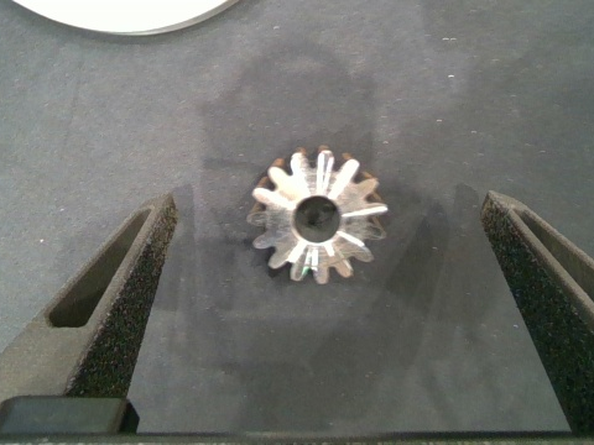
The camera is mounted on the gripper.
Q1. Can you measure the spot at (129, 163) to the gear @ (318, 215) in millimeters? A rough figure will do. Answer in a sentence.
A1. It's about 74 millimeters.

Q2. Depth estimate for the gear @ (318, 215), please. Measure in millimeters. A rough figure will do. Tell me briefly.
A2. Roughly 127 millimeters from the viewpoint.

Q3. Tell me how far into the scene the spot at (349, 114) sits, measured from the camera. Measure in millimeters. A rough figure will do. Answer in a sentence.
A3. It's about 141 millimeters away.

